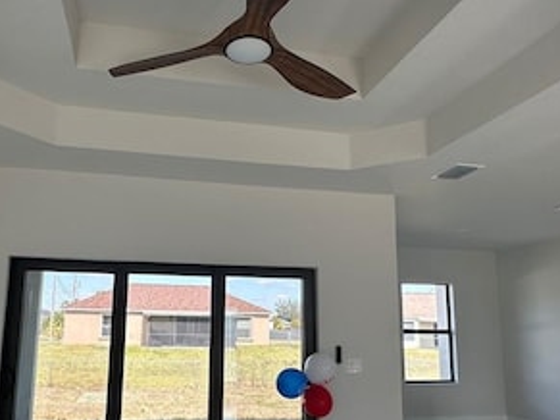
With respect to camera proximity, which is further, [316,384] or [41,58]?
[316,384]

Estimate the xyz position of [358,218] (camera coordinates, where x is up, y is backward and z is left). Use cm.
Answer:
(-9, -530, -71)

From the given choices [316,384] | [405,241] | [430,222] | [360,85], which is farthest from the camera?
[405,241]

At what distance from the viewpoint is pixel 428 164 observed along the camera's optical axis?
4.56 metres

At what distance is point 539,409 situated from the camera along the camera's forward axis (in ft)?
26.3

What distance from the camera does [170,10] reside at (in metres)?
3.22

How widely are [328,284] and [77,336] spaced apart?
222cm

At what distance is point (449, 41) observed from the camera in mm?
3216

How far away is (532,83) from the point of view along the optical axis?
3.34 metres

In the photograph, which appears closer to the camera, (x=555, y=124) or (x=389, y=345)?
(x=555, y=124)

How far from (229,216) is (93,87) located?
1.72 meters

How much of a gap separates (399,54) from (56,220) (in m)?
2.91

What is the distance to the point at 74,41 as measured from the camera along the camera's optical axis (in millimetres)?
3234

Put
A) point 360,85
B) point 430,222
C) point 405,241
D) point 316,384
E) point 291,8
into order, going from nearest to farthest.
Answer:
point 291,8
point 360,85
point 316,384
point 430,222
point 405,241

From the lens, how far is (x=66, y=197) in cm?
453

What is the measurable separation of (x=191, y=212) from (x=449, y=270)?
5.40 meters

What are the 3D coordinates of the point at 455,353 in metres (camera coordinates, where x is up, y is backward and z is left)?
(-2.21, -8.73, -2.64)

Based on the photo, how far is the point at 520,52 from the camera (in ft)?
11.1

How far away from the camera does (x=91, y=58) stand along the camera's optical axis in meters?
3.40

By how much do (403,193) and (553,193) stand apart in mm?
1390

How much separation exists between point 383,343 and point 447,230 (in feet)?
8.69

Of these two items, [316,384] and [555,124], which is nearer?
[555,124]

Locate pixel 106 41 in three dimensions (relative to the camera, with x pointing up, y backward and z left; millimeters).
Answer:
(1017, -3401, 1064)
